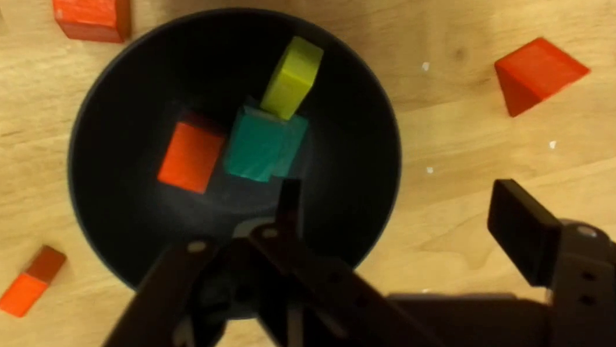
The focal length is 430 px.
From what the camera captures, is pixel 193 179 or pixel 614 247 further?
pixel 193 179

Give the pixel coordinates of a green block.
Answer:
(258, 143)

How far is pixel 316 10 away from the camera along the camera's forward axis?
266mm

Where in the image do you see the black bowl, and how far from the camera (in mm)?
(353, 209), 271 mm

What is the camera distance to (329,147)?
0.28m

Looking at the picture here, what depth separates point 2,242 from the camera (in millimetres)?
279

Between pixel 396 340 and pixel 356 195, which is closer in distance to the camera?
pixel 396 340

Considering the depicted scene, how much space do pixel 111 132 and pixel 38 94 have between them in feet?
0.21

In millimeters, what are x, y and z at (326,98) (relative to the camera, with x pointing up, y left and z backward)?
(46, -12, -264)

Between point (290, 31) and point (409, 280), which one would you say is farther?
point (409, 280)

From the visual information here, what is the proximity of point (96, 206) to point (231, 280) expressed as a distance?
14.5 centimetres

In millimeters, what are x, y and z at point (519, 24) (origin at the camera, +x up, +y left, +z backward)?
(105, -149, -294)

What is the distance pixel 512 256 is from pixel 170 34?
174 mm

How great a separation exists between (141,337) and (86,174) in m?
0.16

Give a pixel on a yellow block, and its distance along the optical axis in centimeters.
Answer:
(294, 76), 21.6 centimeters

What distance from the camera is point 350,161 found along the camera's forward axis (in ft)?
0.90

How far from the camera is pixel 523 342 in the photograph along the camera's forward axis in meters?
0.08

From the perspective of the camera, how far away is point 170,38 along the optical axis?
0.677 ft

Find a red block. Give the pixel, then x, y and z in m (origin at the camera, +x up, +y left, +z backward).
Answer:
(190, 156), at (0.009, 0.065, -0.240)

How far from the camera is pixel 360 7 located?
0.27 m

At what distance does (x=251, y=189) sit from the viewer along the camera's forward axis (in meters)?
0.29
